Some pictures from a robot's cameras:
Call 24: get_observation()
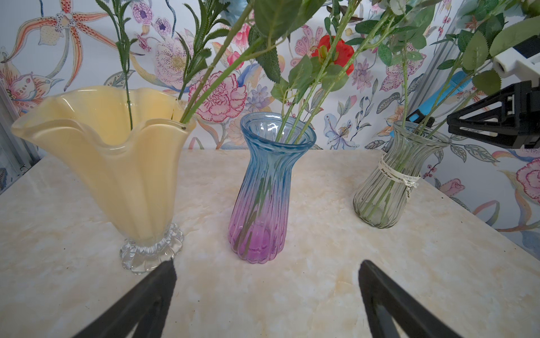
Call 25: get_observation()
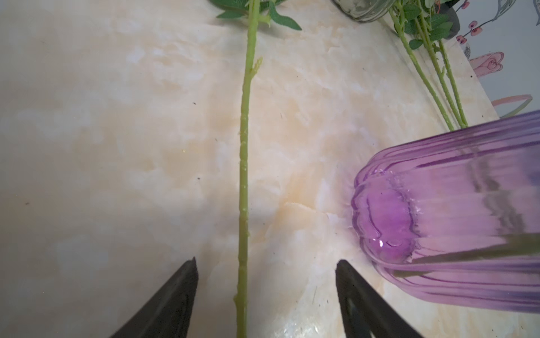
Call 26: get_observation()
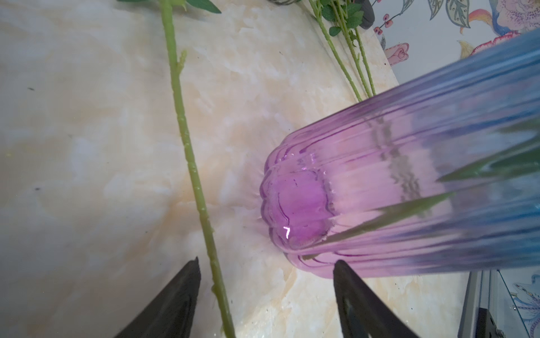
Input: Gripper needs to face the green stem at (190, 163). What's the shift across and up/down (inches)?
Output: Adjust 2.0 inches to the left and 1.2 inches up.
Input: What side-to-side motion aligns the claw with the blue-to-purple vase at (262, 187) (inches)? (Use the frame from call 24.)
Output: I'd say 0.3 inches to the left.
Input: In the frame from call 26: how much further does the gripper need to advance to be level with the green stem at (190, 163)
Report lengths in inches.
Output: 2.0 inches from the fingertips.
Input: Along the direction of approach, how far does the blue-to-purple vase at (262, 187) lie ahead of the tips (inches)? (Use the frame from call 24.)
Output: 6.1 inches.
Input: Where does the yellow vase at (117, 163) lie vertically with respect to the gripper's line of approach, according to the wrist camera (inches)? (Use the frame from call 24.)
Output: 0.5 inches up in the wrist view.
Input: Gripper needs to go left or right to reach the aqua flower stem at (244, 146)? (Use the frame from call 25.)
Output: Easy: left.
